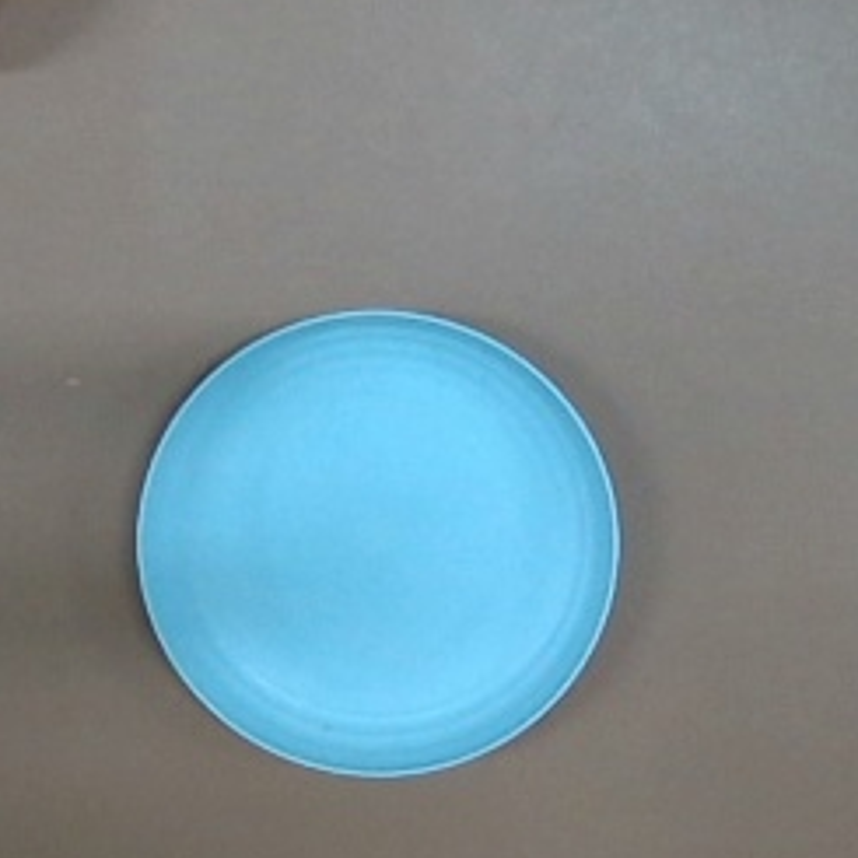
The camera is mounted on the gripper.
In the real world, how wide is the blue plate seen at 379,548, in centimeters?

Edge to edge, the blue plate seen at 379,548 spans 20.4 cm.

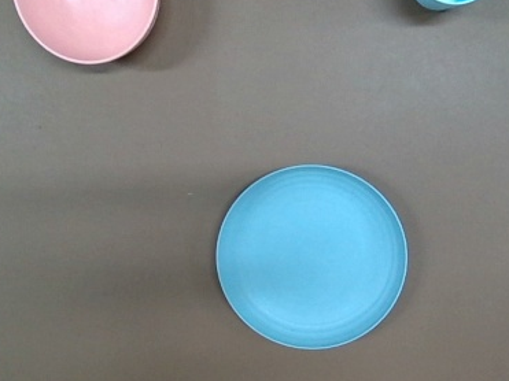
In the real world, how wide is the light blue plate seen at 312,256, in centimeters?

Edge to edge, the light blue plate seen at 312,256 spans 20.3 cm.

